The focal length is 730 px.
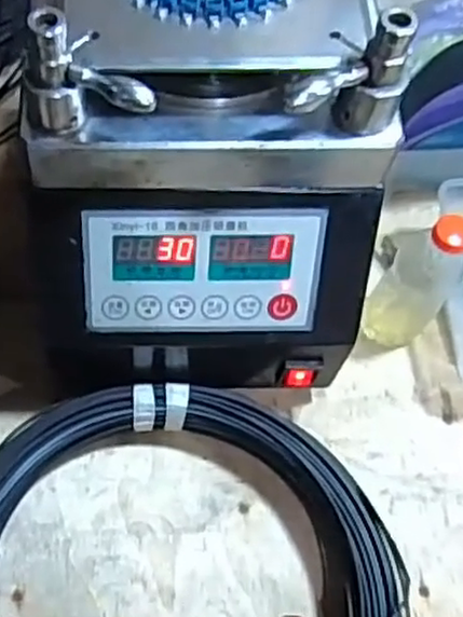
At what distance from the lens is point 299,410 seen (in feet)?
1.97

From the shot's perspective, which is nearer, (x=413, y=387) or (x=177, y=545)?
(x=177, y=545)

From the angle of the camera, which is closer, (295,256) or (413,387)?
(295,256)

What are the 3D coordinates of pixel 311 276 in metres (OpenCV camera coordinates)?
(0.050, -0.019, 0.489)

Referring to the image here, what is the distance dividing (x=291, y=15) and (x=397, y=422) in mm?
330

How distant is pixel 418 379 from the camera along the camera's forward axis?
2.065ft

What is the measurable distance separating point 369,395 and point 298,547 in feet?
0.46

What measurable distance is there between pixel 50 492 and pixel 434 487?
29.7 centimetres

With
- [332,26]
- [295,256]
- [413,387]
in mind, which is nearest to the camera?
[332,26]

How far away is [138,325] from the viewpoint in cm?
49.0

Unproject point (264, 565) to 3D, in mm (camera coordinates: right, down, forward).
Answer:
(23, 192, 539)

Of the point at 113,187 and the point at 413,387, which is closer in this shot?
the point at 113,187

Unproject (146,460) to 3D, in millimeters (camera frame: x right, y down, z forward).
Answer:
(-68, 120, 566)

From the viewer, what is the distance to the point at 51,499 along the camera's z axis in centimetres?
53.9

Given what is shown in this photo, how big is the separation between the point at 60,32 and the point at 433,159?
1.362ft

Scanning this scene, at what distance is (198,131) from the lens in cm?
42.1

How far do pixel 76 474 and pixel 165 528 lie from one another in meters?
0.08

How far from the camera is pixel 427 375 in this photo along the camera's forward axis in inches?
24.86

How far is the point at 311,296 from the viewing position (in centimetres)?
49.5

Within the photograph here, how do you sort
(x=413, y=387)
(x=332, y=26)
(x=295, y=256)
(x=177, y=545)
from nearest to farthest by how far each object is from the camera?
(x=332, y=26)
(x=295, y=256)
(x=177, y=545)
(x=413, y=387)

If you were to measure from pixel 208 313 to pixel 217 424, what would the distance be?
9.7cm

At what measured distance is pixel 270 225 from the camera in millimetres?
469

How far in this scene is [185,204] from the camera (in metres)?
0.45
